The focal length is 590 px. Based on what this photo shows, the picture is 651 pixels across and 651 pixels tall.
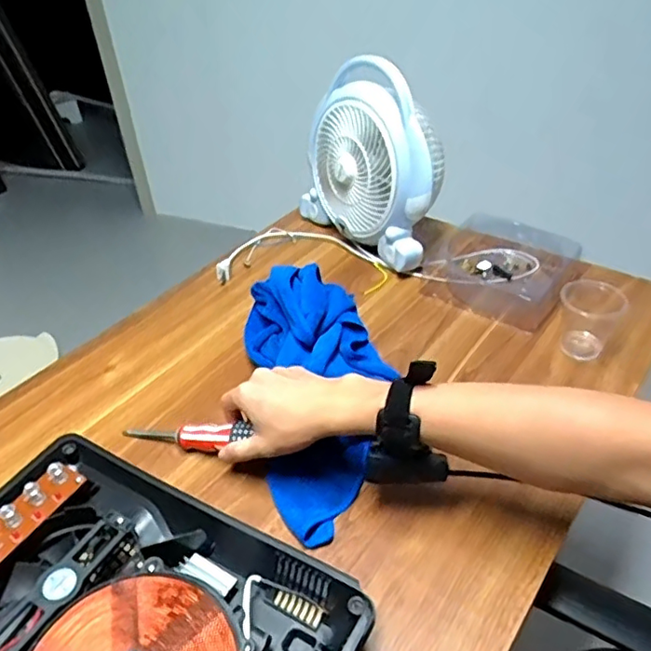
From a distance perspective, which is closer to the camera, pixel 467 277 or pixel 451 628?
pixel 451 628

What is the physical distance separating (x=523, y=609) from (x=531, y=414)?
6.58 inches

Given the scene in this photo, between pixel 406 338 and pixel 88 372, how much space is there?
15.64 inches

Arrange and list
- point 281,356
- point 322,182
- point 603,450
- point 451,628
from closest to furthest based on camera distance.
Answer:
point 603,450, point 451,628, point 281,356, point 322,182

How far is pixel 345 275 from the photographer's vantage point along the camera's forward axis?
925mm

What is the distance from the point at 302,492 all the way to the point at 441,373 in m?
0.267

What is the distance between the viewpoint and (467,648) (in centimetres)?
44.9

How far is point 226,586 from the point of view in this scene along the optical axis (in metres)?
0.461

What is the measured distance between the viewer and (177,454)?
614 millimetres

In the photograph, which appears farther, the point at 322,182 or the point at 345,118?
the point at 322,182

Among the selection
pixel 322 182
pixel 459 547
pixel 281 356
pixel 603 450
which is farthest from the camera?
pixel 322 182

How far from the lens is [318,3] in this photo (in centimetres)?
137.9

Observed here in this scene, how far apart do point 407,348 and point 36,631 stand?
0.482 metres

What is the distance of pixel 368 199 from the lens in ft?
2.786

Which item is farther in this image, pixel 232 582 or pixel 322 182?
pixel 322 182

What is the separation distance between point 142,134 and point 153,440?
7.599 ft

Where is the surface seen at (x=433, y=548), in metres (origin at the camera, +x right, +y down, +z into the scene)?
(0.095, 0.195, 0.513)

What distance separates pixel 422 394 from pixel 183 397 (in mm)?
324

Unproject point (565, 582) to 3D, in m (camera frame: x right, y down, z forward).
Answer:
(0.235, 0.252, 0.576)

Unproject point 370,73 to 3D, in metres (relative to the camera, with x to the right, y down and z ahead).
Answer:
(0.063, -0.355, 0.826)

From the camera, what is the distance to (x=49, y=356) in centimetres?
121.8

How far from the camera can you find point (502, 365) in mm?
705

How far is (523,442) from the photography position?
435 millimetres
